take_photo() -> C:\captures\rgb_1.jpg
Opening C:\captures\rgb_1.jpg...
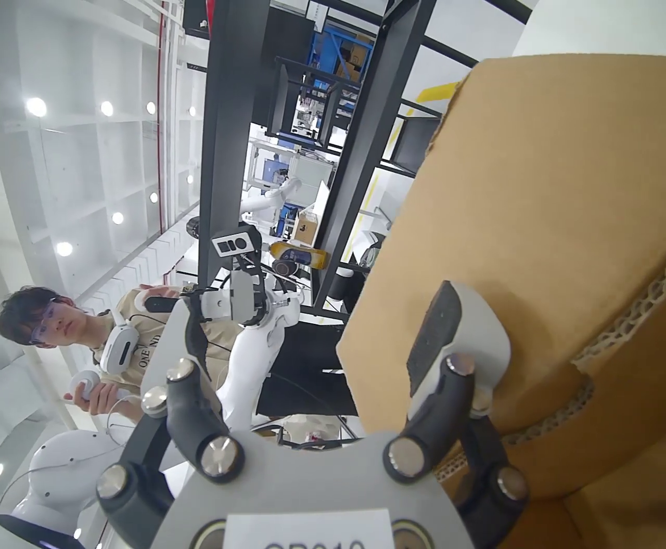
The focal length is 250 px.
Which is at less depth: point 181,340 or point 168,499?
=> point 168,499
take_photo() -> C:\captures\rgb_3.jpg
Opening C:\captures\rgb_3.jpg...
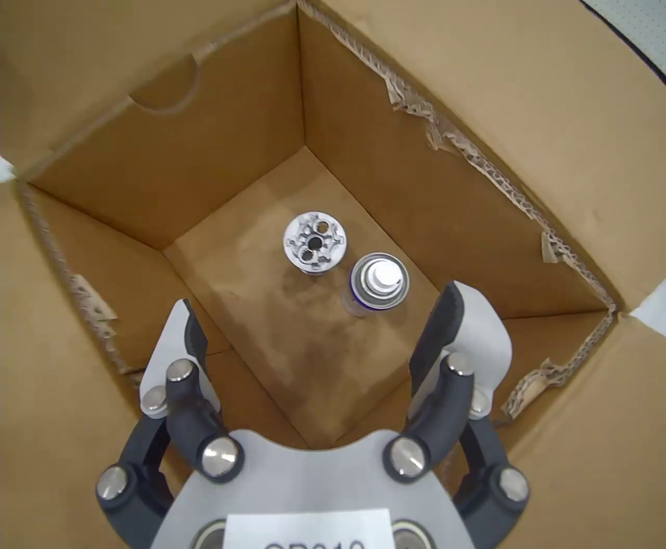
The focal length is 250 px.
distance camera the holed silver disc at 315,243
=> 238 mm
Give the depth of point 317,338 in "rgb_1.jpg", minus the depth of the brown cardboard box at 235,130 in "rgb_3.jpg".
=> 662 mm
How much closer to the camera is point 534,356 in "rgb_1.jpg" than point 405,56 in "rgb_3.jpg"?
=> 63 mm
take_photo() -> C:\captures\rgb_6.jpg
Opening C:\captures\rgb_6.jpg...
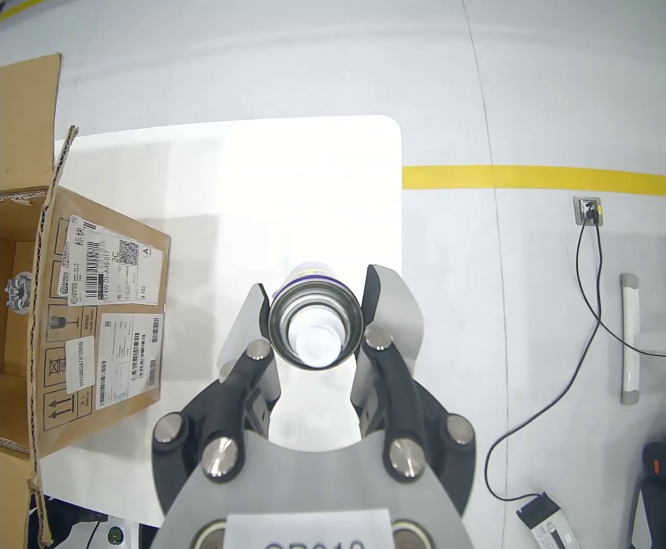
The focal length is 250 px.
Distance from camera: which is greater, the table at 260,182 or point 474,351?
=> point 474,351
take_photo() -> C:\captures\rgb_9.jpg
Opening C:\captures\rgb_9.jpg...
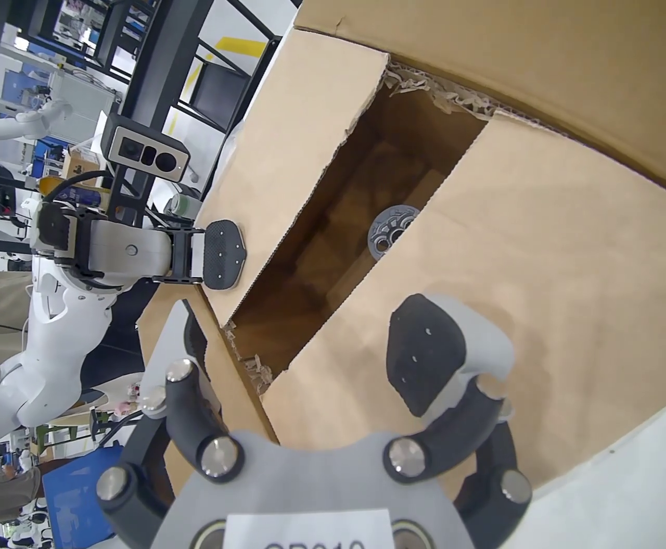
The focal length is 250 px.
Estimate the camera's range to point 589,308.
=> 81 mm
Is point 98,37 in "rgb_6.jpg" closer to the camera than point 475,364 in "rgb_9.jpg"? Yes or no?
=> no
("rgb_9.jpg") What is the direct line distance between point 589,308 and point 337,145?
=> 145 mm
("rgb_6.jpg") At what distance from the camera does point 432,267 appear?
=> 924 mm
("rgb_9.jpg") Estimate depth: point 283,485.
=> 55 mm
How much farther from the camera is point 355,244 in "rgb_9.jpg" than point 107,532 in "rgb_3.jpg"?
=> 222 mm
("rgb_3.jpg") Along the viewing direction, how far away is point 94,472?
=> 109 mm
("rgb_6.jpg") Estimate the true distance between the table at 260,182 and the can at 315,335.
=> 317 mm
